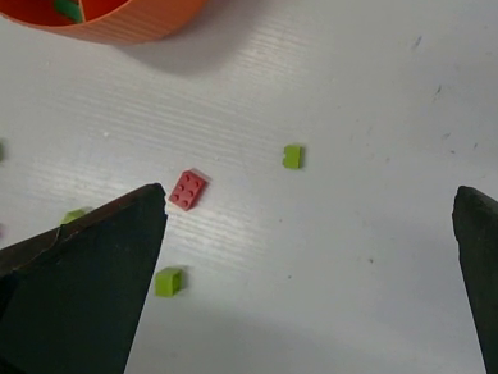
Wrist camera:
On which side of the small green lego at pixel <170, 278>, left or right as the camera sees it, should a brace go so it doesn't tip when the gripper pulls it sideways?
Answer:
right
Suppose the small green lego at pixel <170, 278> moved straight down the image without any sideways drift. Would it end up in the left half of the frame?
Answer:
yes
